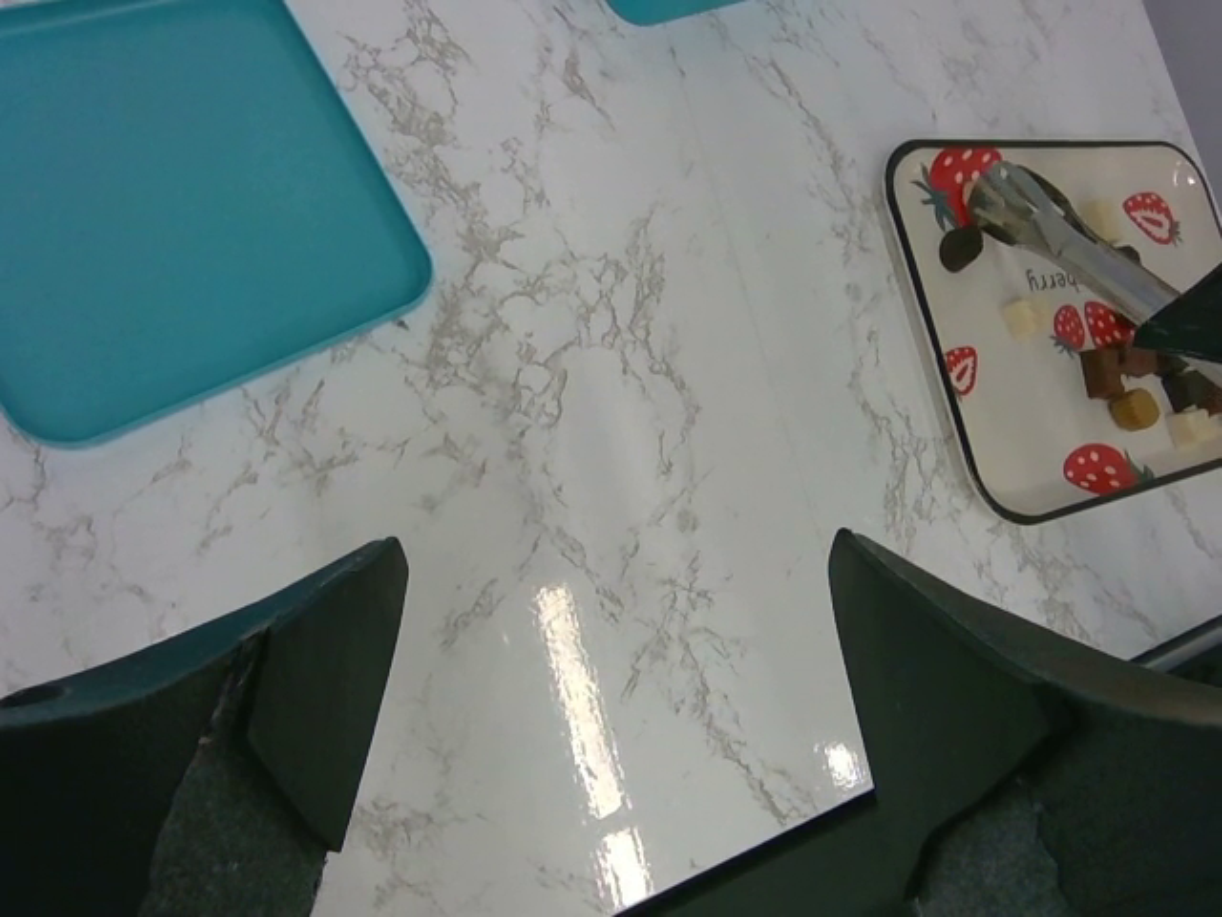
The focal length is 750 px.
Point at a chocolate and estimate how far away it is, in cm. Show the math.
Pixel: (1100, 363)
Endpoints: (1099, 351), (1105, 398)
Size in pixels = √((1105 − 1099)² + (398 − 351)²) = 47 px
True size ≈ 3.4 cm
Distance = focal length × true size / size in pixels = 750 × 3.4 / 47 = 54.3 cm
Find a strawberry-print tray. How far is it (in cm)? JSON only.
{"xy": [1045, 449], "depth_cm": 50.6}
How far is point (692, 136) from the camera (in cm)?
45.1
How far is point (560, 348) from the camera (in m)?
0.391
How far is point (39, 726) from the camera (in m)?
0.060
